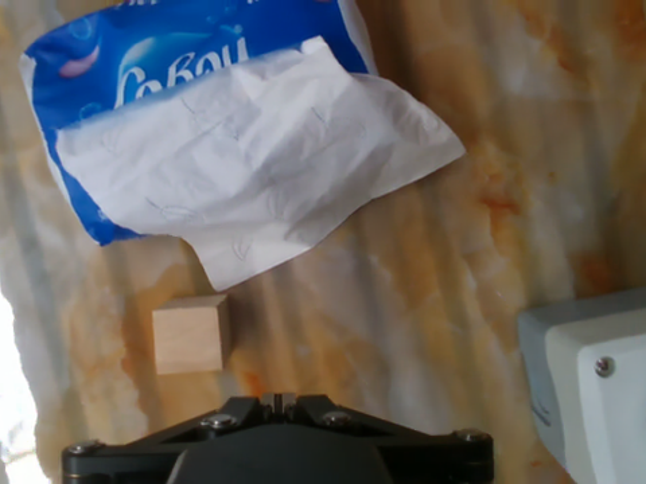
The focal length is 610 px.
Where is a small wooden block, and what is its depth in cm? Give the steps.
Location: (191, 320)
Opposite edges: (153, 337), (227, 332)
Size in pixels = sqrt((227 - 153)^2 + (337 - 332)^2) = 74 px
Real size: about 3.3 cm
Distance from the camera = focal length * real size / size in pixels = 610 * 3.3 / 74 = 27.2 cm
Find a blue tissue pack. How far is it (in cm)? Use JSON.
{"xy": [146, 45], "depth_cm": 24.7}
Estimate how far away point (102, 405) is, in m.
0.312
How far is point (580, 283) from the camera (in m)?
0.298
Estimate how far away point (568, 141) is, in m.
0.292
